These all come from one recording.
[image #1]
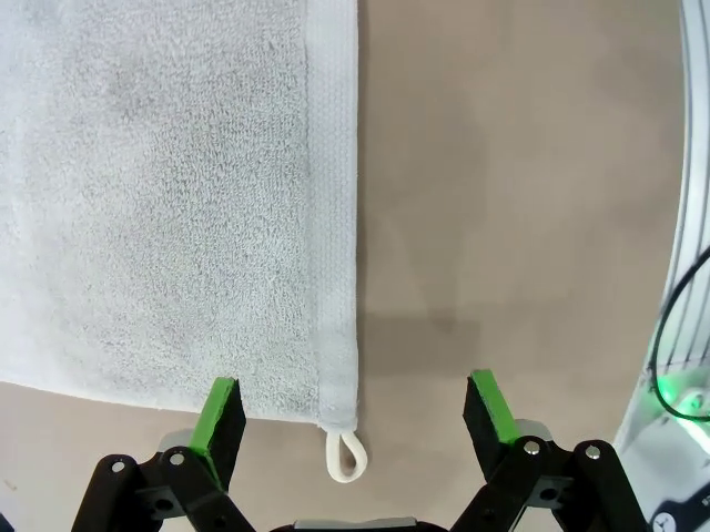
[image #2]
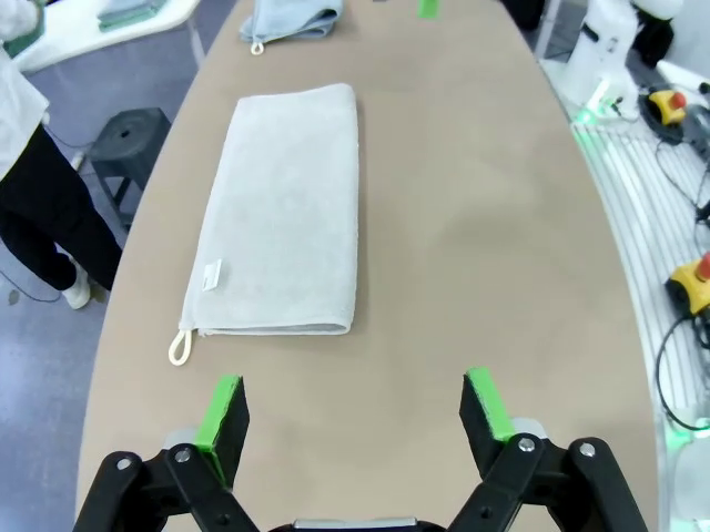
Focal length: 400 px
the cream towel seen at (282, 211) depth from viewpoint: 447 mm.
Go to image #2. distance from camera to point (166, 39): 2303 mm.
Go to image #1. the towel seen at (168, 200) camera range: 146 mm.
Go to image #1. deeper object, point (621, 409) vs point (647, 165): Point (621, 409).
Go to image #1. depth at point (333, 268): 153 mm.
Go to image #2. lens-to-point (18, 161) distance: 660 mm.
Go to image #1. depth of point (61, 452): 210 mm.
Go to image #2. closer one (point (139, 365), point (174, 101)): Point (139, 365).
